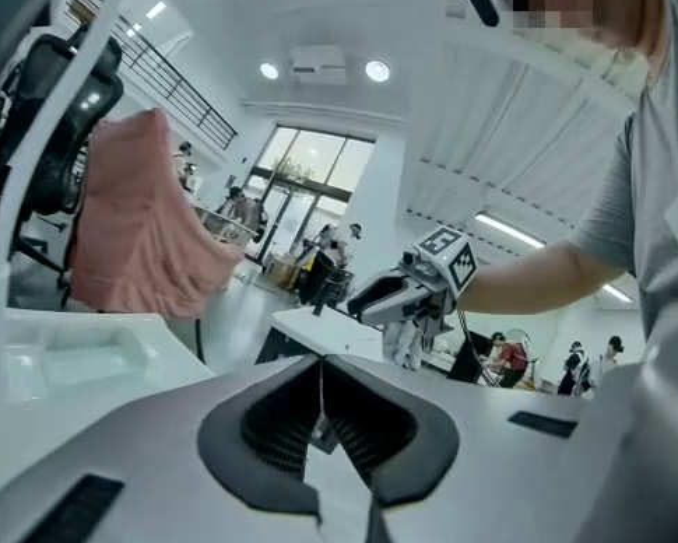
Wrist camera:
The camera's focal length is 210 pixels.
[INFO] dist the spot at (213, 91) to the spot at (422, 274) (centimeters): 723.9
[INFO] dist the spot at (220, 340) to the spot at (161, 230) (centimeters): 129.5
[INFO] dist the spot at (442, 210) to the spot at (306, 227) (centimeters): 315.4
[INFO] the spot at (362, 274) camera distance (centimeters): 453.8
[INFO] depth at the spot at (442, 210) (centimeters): 376.8
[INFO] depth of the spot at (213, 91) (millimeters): 4080
